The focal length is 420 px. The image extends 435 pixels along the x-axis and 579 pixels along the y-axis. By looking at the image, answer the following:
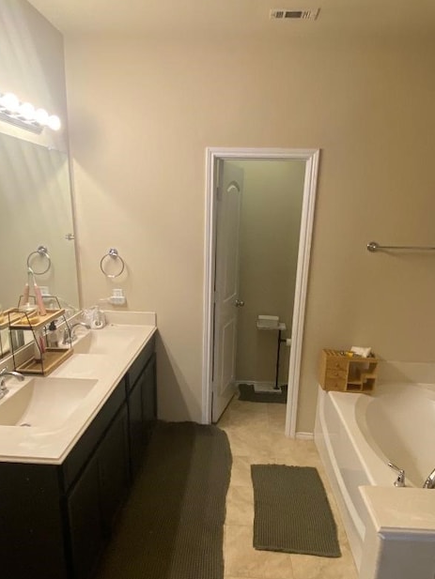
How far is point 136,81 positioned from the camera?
2.67 m

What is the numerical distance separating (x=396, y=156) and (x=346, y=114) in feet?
1.30

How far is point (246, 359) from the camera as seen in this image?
396cm

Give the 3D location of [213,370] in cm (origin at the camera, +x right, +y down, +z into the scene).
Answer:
(-3, 61, 309)

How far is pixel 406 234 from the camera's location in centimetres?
270

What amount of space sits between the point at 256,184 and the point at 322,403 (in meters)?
1.94

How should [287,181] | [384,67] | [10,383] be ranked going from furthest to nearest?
[287,181], [384,67], [10,383]

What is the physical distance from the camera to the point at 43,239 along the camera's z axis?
8.03 feet

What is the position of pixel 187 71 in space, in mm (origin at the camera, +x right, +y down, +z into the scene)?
(-181, -1303, 2643)

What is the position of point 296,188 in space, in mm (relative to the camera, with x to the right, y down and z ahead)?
(678, -860, 3682)

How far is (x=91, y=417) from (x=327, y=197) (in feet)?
6.34

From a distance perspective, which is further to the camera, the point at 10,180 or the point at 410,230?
the point at 410,230

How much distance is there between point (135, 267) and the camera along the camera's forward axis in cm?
290

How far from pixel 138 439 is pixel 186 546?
2.37 feet

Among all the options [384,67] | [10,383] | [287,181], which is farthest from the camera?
[287,181]

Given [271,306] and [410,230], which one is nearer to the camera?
[410,230]

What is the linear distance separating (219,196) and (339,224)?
2.65 feet

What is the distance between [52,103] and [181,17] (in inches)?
34.5

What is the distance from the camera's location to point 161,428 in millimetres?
3049

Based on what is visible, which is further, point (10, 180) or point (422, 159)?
point (422, 159)

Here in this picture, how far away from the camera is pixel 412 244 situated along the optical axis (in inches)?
106

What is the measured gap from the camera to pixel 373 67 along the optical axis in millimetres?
2557

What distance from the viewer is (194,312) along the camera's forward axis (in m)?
2.94
